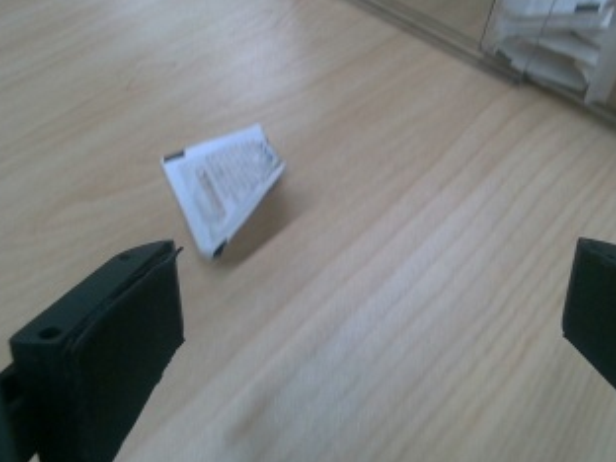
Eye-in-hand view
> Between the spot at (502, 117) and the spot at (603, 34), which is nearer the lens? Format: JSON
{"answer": "spot at (603, 34)"}
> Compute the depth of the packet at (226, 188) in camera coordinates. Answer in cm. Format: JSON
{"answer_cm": 18.5}
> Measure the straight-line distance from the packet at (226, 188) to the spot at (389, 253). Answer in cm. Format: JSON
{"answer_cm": 7.4}
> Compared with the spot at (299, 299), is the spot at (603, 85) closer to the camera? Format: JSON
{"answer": false}
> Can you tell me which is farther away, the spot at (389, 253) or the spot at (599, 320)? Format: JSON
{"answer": "spot at (389, 253)"}
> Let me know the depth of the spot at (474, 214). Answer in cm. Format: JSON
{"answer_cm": 18.2}
